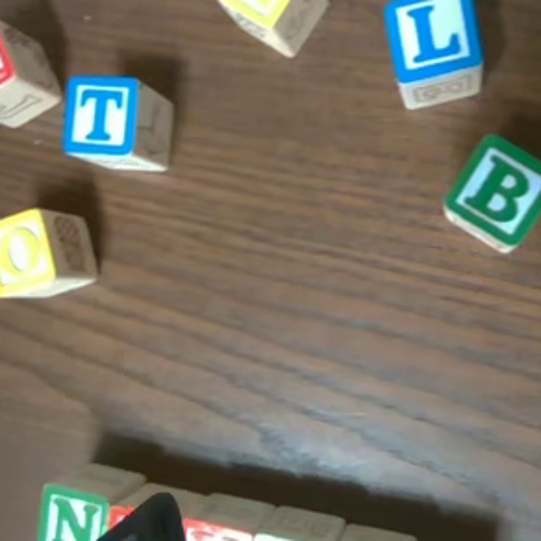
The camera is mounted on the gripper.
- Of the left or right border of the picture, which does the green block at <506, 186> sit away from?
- Left
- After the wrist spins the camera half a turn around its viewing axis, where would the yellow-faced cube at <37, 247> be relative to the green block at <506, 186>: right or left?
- Right
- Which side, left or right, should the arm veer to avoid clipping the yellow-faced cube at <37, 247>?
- Right
